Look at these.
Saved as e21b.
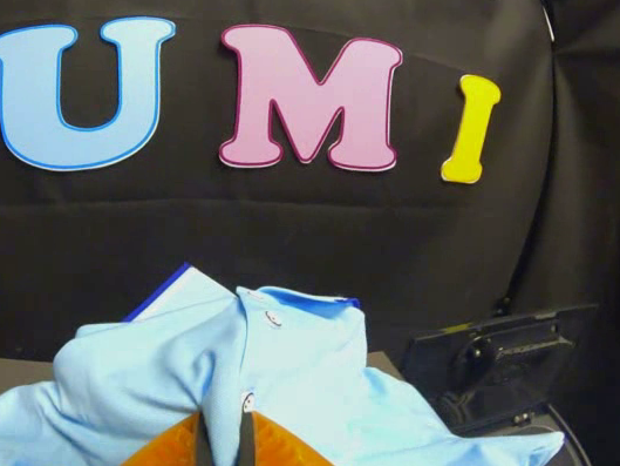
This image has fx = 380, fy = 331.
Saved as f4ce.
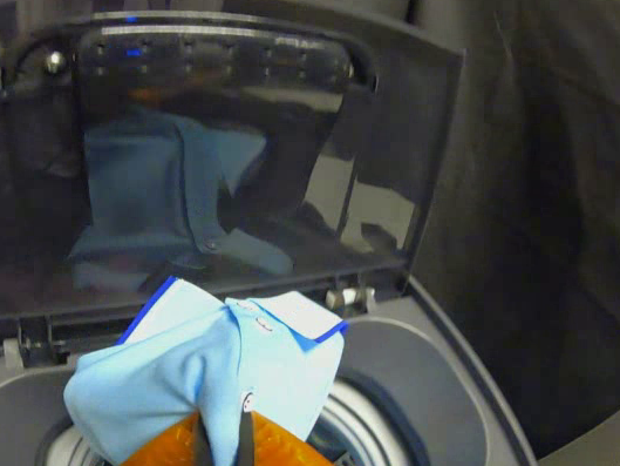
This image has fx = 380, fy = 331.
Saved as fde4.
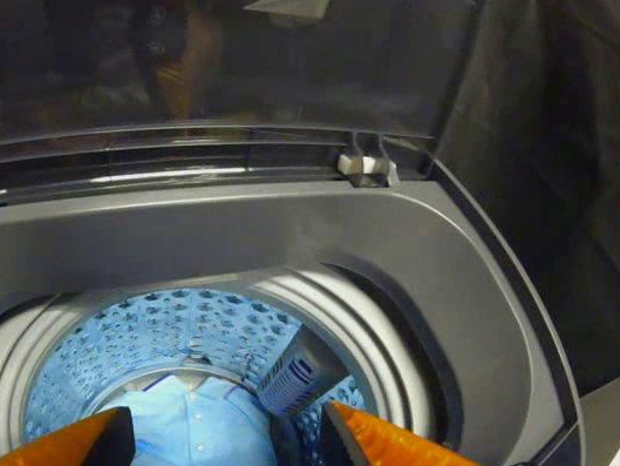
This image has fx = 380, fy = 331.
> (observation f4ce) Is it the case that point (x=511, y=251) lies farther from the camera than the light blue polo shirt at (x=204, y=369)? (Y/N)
Y
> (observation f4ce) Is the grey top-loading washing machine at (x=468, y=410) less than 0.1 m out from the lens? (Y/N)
N
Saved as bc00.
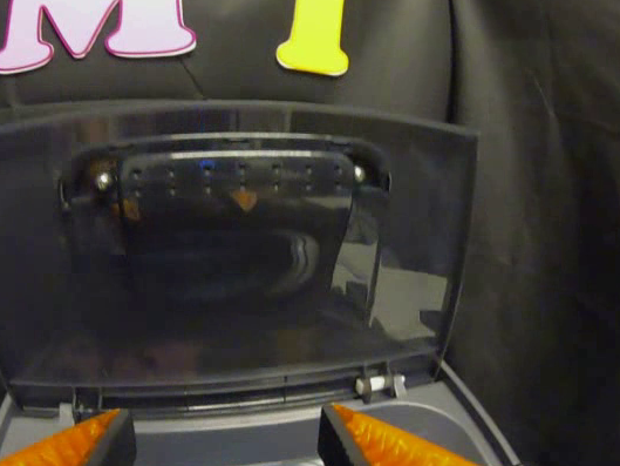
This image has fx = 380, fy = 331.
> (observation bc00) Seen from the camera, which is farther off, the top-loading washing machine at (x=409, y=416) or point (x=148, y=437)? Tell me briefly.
The top-loading washing machine at (x=409, y=416), it's more distant.
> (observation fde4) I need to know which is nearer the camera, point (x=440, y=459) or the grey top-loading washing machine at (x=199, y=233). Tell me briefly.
Point (x=440, y=459) is closer to the camera.
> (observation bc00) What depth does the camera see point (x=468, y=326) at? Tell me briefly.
Approximately 0.791 m.
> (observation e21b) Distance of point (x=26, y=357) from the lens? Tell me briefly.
It's roughly 0.603 m from the lens.
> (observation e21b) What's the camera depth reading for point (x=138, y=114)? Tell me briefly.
The depth is 0.556 m.
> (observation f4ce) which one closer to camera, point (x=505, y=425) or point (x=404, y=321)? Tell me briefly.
point (x=505, y=425)
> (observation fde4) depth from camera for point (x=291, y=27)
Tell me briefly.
Around 0.170 m.
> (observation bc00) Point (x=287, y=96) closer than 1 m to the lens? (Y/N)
Y
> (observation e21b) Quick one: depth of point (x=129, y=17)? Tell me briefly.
Roughly 0.489 m.
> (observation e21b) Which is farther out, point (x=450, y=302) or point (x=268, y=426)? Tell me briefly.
Point (x=450, y=302) is further away.
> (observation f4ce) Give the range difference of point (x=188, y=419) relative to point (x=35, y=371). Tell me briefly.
Close to -0.054 m.
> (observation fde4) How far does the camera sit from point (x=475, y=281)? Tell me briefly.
Close to 0.214 m.
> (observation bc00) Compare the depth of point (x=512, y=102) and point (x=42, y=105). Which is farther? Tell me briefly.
Point (x=512, y=102) is deeper.
